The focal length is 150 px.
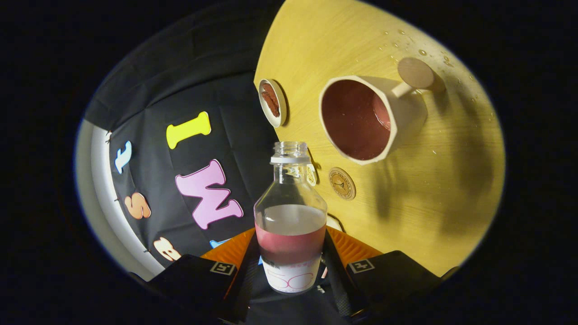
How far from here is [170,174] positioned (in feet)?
1.985

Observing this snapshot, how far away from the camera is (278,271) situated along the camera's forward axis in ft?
0.329

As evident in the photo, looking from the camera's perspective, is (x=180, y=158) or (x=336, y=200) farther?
(x=180, y=158)

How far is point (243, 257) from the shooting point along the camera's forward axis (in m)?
0.083

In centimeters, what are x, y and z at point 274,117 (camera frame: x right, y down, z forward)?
(-7.9, -24.5, 58.8)

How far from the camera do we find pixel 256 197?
725mm

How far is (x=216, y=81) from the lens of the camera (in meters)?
0.693

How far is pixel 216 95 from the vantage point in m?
0.692

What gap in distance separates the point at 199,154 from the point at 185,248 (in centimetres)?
66.6

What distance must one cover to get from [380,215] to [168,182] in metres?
0.947

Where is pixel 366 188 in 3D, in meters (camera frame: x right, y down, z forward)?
(0.165, 0.053, 0.299)

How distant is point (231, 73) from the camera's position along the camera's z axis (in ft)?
2.308

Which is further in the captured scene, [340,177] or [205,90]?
[205,90]

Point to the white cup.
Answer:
(368,117)

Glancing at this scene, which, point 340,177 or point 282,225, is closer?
point 282,225

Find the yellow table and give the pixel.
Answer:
(433, 198)

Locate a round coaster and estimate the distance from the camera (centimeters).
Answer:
(342, 183), 37.7 centimeters

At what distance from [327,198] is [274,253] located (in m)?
0.451

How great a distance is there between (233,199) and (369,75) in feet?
2.491

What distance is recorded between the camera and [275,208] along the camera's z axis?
102mm

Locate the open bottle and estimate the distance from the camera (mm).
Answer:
(290,216), 99 mm
